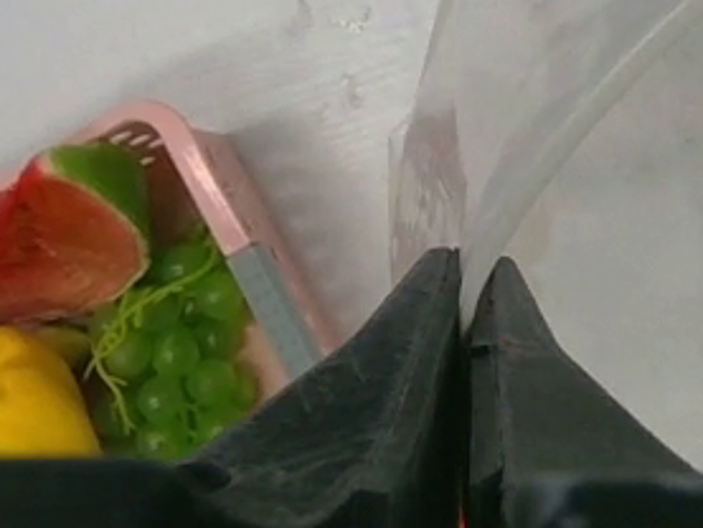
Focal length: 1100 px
Point (115, 318) lies at roughly 17.8 inches from the camera.
Straight-line distance, point (95, 392) to point (298, 356): 4.2 inches.
Ranking point (39, 166) and point (95, 392) by depth, the farther comes out as point (95, 392).
In camera coordinates, point (277, 277) has a depth of 15.9 inches.
The camera depth at point (298, 356) is 15.5 inches.
The z-distance from the camera to point (298, 34) is 18.5 inches.
The camera sees point (645, 250) at a depth of 17.4 inches.
